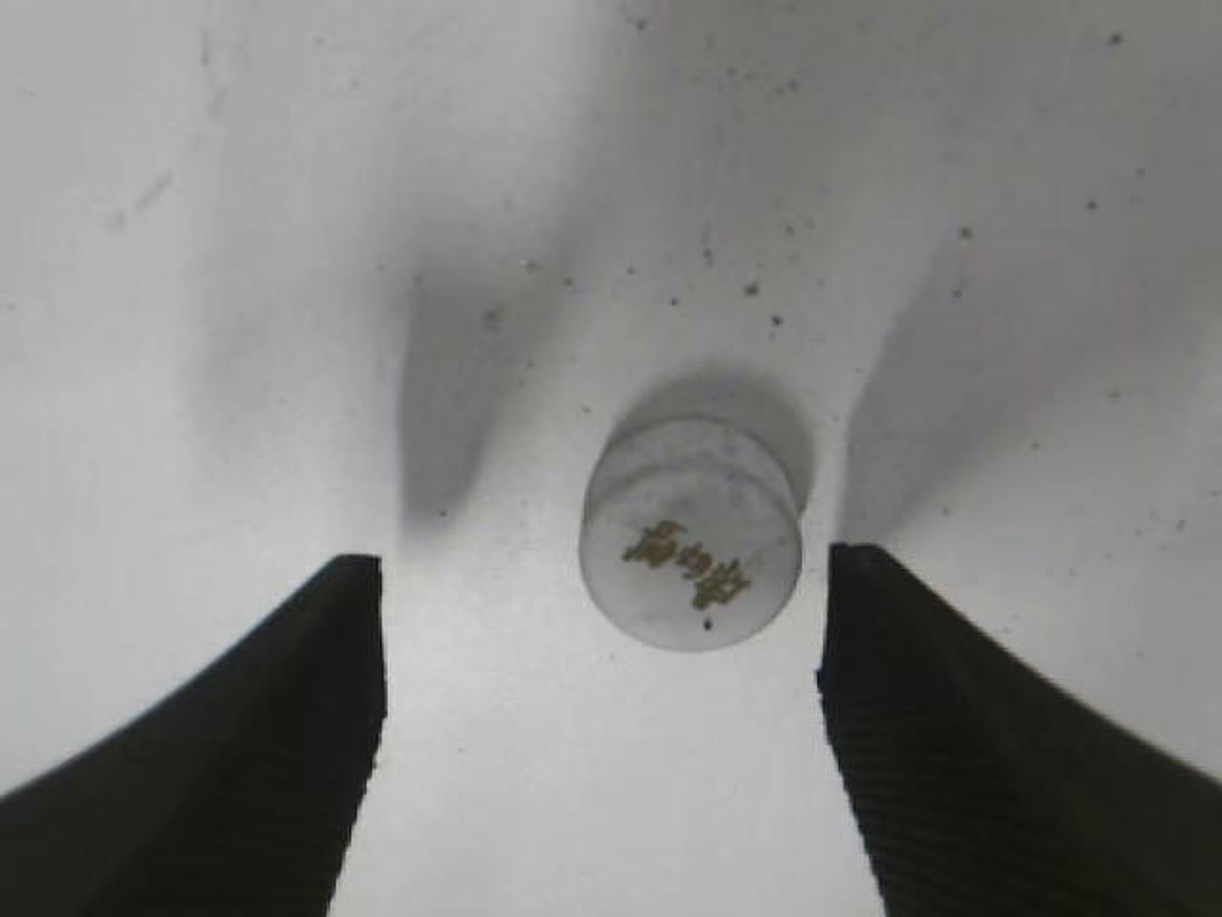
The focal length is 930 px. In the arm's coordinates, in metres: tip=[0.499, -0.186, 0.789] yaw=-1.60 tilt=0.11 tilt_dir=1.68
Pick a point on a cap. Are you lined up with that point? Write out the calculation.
Cap: at (688, 535)
Where the gripper would land: (606, 620)
Error right in the picture ≈ 0.010 m
Error up in the picture ≈ 0.014 m
Picture right, in the arm's axes = (cos(yaw), sin(yaw)) = (cos(-1.60), sin(-1.60)) = (-0.029, -1.000)
Picture up, in the arm's axes = (-sin(yaw), cos(yaw)) = (1.000, -0.029)
Move = error right · picture right + error up · picture up = 0.010 · (-0.029, -1.000) + 0.014 · (1.000, -0.029) = (0.014, -0.010) m
Target = tip + move = (0.499, -0.186) + (0.014, -0.010) = (0.513, -0.196) m
Distance to move = √(0.014² + (-0.010)²) = 0.017 m
Lined up (within 0.02 m)? 0.017 < 0.02, so yes
